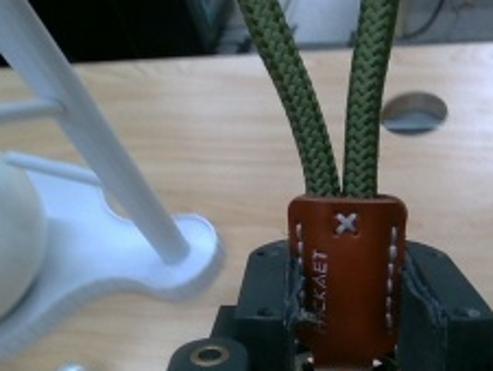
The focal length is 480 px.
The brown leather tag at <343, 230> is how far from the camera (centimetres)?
8.6 centimetres

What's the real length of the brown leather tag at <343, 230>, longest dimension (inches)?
1.3 inches

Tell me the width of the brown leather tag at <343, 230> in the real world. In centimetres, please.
1.8 centimetres

